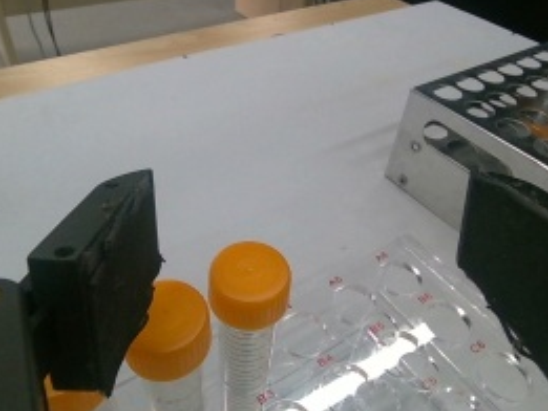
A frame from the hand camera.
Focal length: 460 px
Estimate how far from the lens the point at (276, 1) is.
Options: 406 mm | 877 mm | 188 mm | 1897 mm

1897 mm

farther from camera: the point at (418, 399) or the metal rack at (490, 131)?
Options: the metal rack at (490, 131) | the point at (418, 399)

the metal rack at (490, 131)

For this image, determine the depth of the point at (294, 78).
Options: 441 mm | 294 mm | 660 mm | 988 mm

441 mm

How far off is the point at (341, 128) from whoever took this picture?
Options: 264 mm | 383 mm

383 mm

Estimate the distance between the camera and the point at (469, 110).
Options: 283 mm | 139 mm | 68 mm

283 mm

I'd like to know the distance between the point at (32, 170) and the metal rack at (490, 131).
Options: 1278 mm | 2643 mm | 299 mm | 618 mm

299 mm

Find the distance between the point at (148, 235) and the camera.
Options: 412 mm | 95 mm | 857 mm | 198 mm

95 mm

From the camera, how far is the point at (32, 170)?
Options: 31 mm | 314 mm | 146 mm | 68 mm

314 mm

